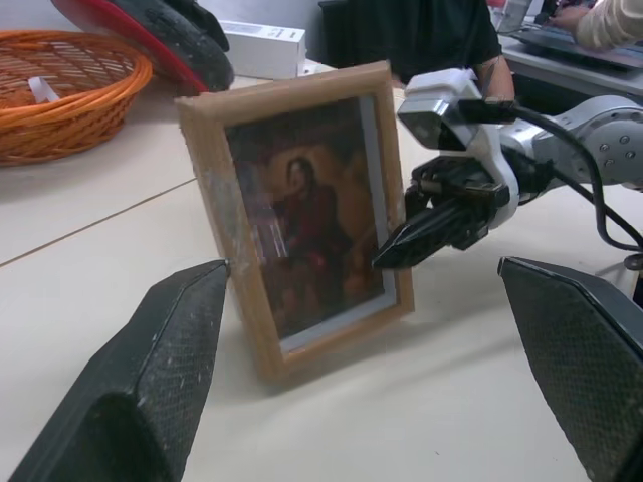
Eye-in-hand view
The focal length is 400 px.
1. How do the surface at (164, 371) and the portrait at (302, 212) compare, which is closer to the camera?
the surface at (164, 371)
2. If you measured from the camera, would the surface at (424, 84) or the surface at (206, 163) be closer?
the surface at (206, 163)
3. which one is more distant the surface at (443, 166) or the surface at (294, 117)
the surface at (443, 166)
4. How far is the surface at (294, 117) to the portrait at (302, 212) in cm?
5.2cm
